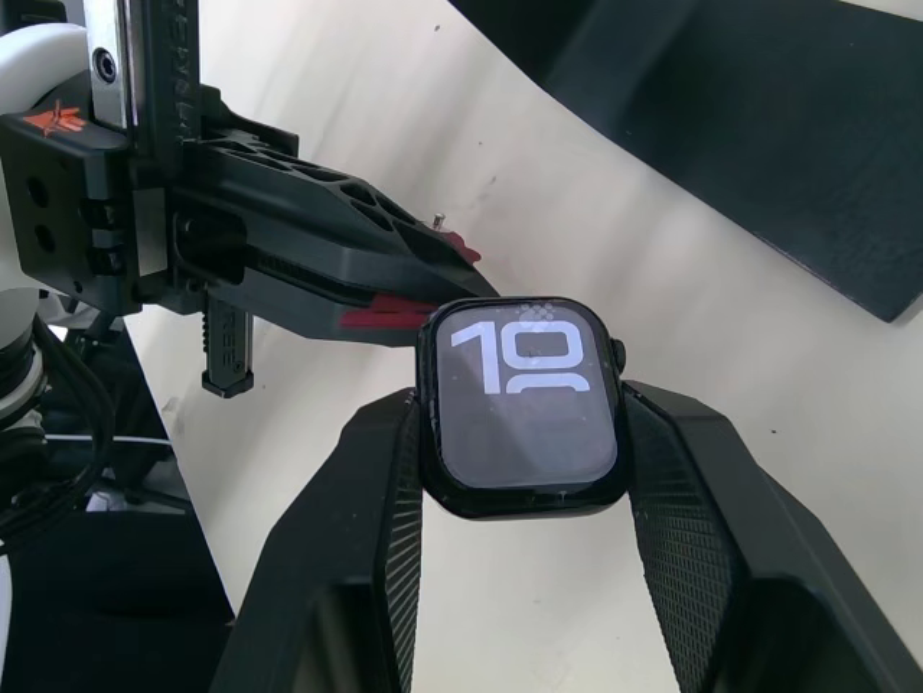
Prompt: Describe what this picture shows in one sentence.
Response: A black gripper's jaws are around a square smartwatch body above a whitish surface, with another black gripper-like device touching or close to it from the upper left.

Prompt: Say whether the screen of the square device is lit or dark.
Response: Lit, showing large digits

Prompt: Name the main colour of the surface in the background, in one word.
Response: White

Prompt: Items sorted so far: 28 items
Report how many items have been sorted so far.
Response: 28 items have been sorted so far.

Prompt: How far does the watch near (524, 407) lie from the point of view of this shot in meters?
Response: 0.091 m

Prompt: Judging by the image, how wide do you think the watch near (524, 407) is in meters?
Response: 0.033 m

